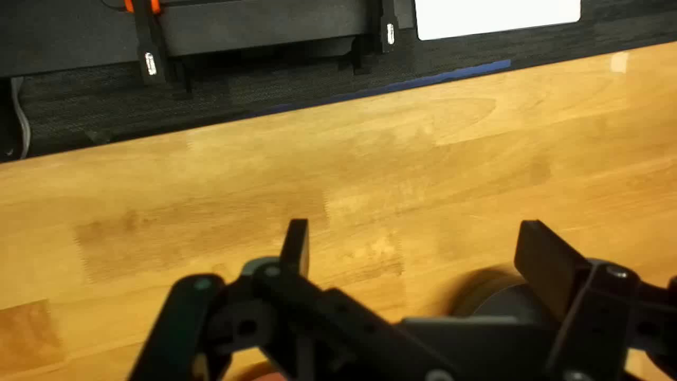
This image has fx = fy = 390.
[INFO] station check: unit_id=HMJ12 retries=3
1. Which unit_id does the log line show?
HMJ12
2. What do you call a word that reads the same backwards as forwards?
A palindrome
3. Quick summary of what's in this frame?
A black two-fingered gripper is over a light wooden tabletop with a dark round object partly hidden beneath it, and there is dark equipment and a dark floor past the table edge.
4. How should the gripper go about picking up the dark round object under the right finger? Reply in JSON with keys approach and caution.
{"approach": "back off for a clear view, then come down slowly with the jaws open", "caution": "the gripper hides part of it, so confirm its shape before closing"}
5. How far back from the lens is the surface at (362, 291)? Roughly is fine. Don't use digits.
forty-nine centimetres
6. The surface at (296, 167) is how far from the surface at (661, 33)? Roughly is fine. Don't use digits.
one hundred eighty centimetres
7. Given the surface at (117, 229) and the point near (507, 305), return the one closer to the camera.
the surface at (117, 229)
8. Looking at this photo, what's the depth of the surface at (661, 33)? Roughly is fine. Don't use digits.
one hundred fifty-two centimetres
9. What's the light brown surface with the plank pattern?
It's a wooden tabletop.
